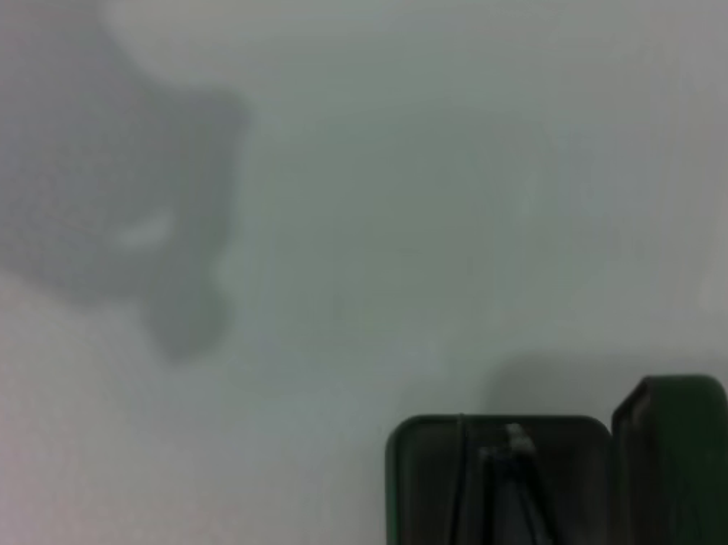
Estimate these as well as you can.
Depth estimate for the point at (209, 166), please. 263mm
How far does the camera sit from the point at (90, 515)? 227mm
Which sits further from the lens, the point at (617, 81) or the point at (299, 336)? the point at (617, 81)
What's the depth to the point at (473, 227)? 272mm
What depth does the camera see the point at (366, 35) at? 286mm
